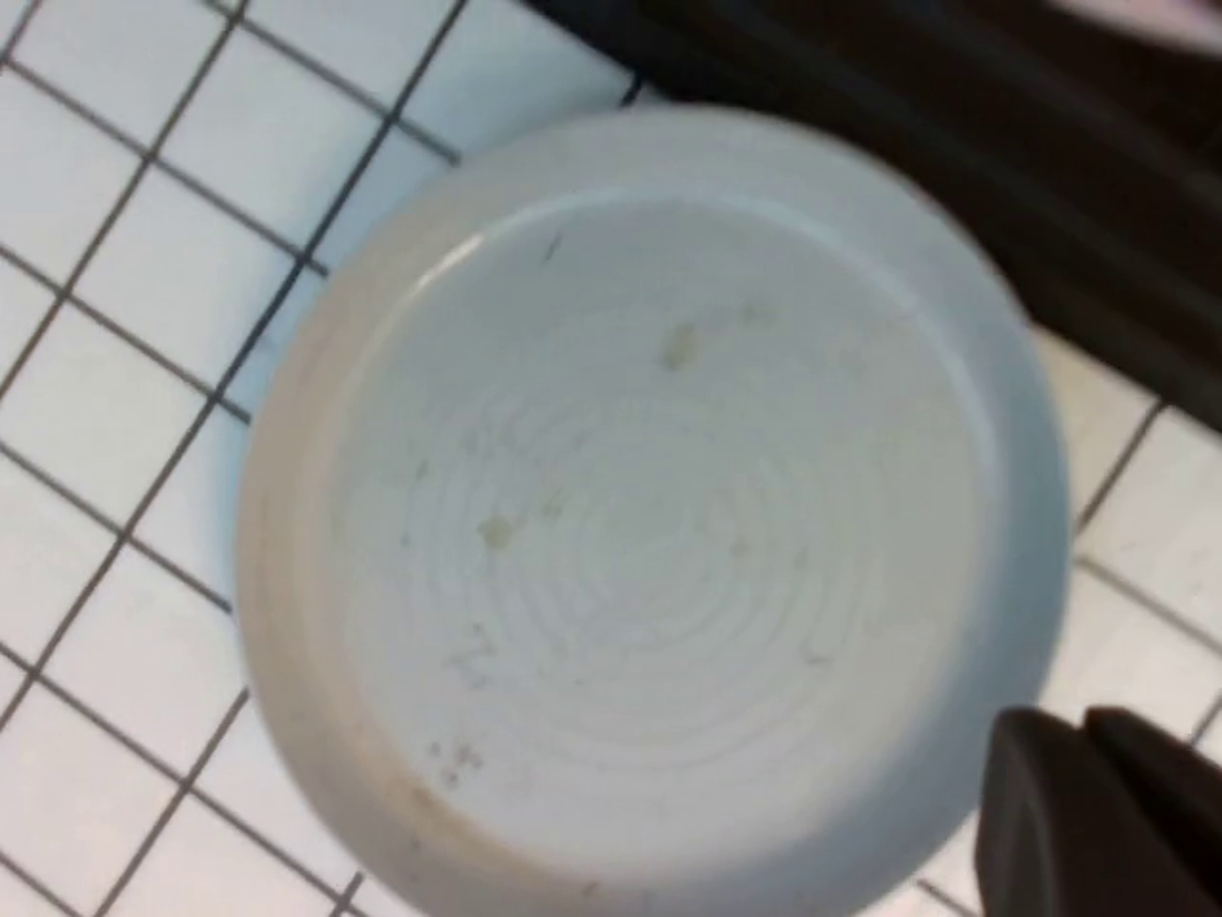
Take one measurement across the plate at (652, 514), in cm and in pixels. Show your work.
Real span ~ 20.6 cm
Opposite edges: (239, 511), (1066, 511)
Apparent span = 1066 - 239 = 827 px
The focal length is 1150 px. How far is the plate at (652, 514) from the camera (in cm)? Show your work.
Distance from the camera = focal length * real span / apparent span = 1150 * 20.6 / 827 = 28.6 cm
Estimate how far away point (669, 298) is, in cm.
30.3
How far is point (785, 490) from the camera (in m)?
0.30
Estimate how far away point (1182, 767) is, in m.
0.10
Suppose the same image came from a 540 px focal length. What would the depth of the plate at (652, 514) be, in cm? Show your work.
Distance from the camera = focal length * real span / apparent span = 540 * 20.6 / 827 = 13.5 cm
